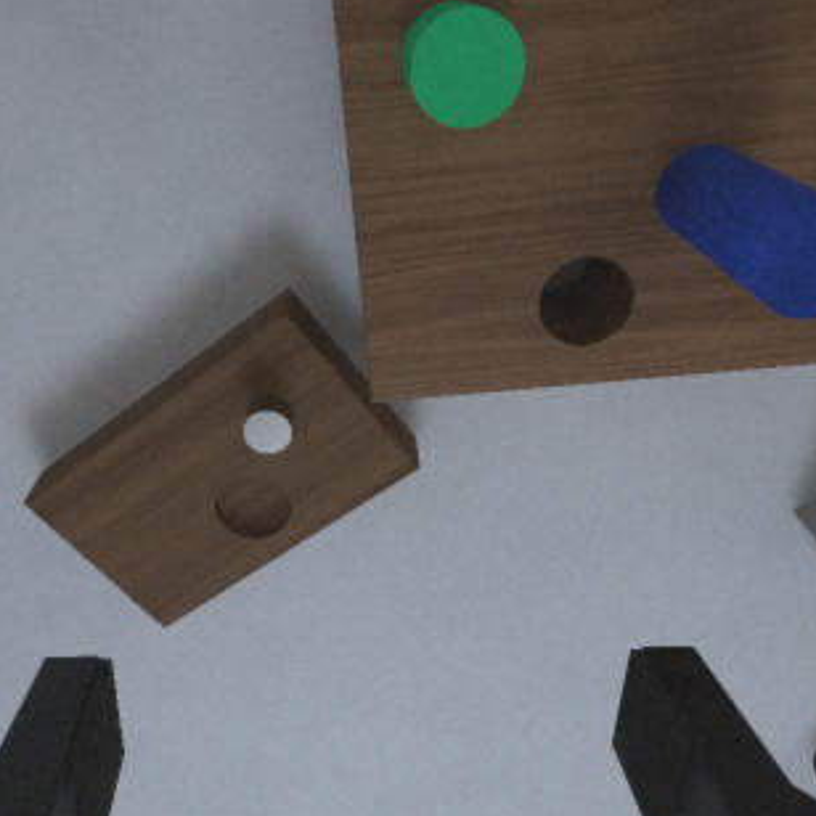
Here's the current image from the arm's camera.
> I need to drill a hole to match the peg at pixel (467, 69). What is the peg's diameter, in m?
0.016 meters
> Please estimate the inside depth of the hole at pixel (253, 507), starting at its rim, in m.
0.004 meters
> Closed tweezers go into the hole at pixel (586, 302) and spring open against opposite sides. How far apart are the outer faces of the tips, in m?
0.018 meters
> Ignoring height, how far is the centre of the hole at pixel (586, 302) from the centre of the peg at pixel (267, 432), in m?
0.070 meters
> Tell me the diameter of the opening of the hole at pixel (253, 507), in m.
0.018 meters
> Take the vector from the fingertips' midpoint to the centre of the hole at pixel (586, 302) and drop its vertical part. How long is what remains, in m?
0.064 meters
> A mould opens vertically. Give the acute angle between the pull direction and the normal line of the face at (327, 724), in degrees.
0 degrees
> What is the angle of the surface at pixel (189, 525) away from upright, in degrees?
90 degrees
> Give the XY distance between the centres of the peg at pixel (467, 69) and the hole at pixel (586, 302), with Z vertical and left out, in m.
0.051 meters
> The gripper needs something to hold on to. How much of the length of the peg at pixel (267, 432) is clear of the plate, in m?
0.008 meters
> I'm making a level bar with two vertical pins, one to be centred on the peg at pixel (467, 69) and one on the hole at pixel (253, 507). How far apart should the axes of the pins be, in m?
0.109 meters
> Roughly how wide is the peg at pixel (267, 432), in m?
0.010 meters
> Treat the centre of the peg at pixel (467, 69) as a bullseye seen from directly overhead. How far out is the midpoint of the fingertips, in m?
0.094 meters
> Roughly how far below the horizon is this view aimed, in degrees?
61 degrees
